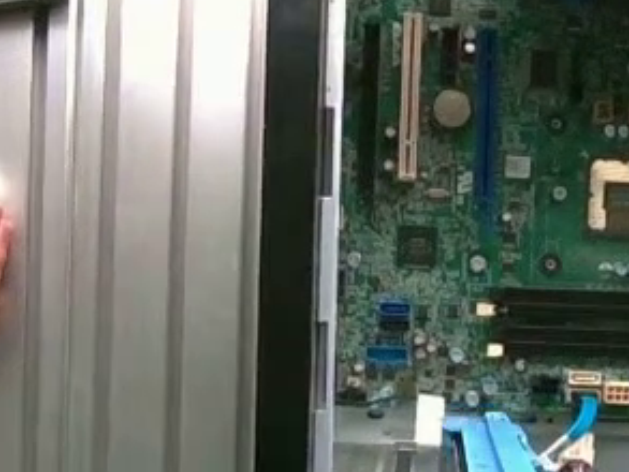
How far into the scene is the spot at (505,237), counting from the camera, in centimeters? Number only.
44.6
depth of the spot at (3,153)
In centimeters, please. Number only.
50.3
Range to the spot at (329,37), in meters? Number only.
0.311
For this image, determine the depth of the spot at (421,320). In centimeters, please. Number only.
44.9
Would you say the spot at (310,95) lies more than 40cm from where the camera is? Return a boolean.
false
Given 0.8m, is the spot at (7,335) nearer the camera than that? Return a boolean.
true
